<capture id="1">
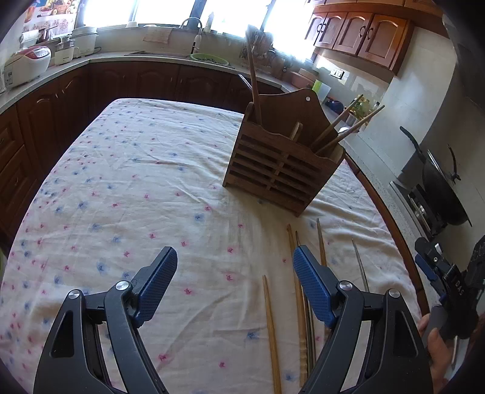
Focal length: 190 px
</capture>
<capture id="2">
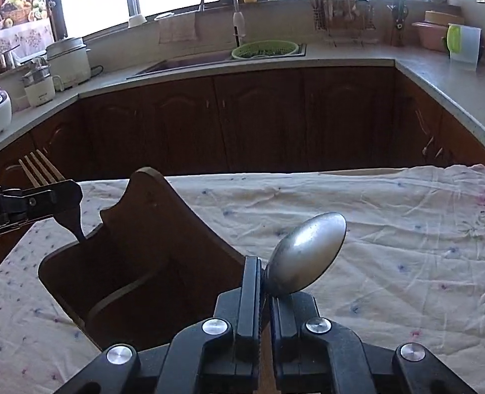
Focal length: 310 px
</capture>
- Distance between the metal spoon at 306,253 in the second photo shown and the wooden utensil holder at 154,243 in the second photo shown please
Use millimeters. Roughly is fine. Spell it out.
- ninety-seven millimetres
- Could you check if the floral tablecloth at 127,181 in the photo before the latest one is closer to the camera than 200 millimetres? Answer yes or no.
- no
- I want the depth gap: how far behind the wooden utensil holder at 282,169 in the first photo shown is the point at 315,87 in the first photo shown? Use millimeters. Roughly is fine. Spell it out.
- seven hundred forty-six millimetres
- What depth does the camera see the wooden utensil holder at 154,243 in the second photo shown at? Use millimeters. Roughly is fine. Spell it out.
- one hundred sixty-five millimetres
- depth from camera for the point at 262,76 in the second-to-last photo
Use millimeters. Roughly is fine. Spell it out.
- one thousand one hundred twenty-four millimetres
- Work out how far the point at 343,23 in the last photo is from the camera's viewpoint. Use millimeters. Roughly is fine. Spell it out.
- one thousand two hundred five millimetres
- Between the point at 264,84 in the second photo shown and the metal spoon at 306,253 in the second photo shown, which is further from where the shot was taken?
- the point at 264,84 in the second photo shown
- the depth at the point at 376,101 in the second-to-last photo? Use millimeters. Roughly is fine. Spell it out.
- eight hundred forty-nine millimetres
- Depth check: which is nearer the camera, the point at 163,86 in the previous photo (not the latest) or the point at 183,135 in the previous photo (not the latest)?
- the point at 183,135 in the previous photo (not the latest)
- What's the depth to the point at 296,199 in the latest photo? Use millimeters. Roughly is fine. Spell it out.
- four hundred seven millimetres
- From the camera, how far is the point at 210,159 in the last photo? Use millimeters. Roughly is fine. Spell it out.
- one thousand three hundred fifty-one millimetres
